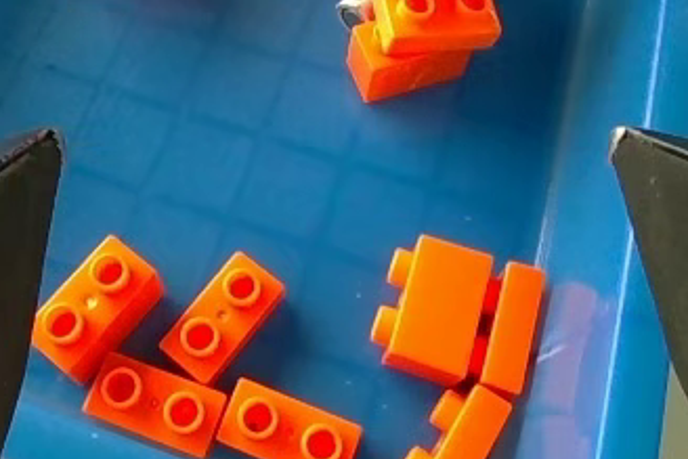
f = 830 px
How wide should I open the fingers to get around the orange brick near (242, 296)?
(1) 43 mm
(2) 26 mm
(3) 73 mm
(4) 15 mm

4

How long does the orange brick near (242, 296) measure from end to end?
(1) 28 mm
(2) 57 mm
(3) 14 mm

1

